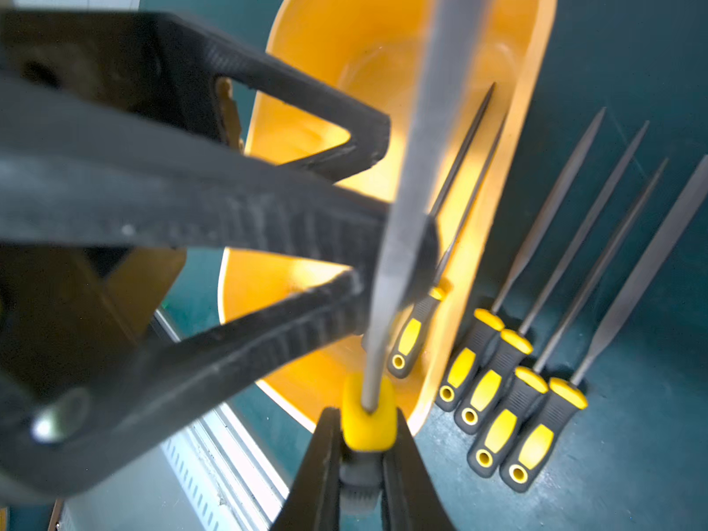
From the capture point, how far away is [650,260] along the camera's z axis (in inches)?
5.74

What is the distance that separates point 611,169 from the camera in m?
0.15

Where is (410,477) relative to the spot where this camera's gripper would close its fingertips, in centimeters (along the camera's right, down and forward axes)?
(1.3, -1.1, -3.6)

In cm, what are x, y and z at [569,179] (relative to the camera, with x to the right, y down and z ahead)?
(11.5, -4.3, 16.2)

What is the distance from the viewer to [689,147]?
14.2 cm

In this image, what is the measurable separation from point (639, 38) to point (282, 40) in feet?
0.64

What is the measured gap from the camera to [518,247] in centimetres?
17.3

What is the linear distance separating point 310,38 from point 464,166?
13.1 cm

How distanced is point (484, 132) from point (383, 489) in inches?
7.30

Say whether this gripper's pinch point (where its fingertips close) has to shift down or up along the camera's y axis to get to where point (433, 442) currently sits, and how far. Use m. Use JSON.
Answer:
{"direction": "down", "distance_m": 0.055}

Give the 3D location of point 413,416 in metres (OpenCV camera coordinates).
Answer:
(0.027, 0.065, 0.138)

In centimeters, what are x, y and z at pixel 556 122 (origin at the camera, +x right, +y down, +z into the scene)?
(11.1, -7.4, 16.7)

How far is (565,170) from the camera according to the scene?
0.16 meters

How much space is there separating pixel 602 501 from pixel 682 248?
119mm

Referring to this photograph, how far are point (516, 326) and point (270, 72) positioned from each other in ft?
0.55

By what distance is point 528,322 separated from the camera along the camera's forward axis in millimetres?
168

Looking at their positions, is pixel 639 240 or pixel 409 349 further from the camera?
pixel 409 349

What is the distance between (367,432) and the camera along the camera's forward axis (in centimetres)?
6.8

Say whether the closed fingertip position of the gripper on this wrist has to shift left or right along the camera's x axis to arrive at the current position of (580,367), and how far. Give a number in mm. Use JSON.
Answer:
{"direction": "right", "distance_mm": 119}

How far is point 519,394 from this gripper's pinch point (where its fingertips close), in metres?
0.12

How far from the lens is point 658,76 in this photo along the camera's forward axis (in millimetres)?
148

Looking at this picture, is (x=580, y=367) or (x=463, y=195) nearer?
(x=580, y=367)

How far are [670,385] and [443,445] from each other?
0.11 m

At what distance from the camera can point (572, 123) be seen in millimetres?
163

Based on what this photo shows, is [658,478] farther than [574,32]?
No
